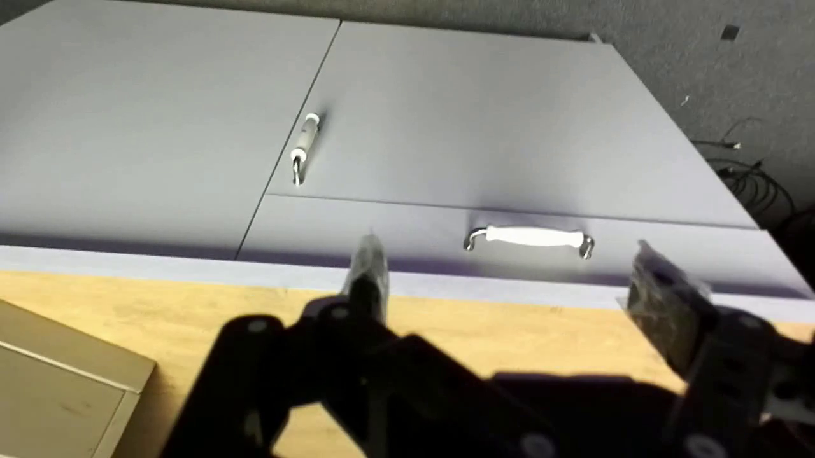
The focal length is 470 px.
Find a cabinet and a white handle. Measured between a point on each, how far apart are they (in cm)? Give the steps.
Cabinet: at (58, 401), depth ≈ 40.7 cm
White handle: at (535, 235), depth ≈ 47.4 cm
Difference in the image plane ≈ 45.6 cm
Depth difference = 47.4 - 40.7 = 6.7 cm
Distance = √(difference in the image plane² + depth difference²) = √(45.6² + 6.7²) = 46.1 cm
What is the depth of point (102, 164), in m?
0.520
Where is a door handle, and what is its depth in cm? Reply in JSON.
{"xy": [305, 140], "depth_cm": 55.1}
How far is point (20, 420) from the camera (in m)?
0.392
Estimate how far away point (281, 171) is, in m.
0.537
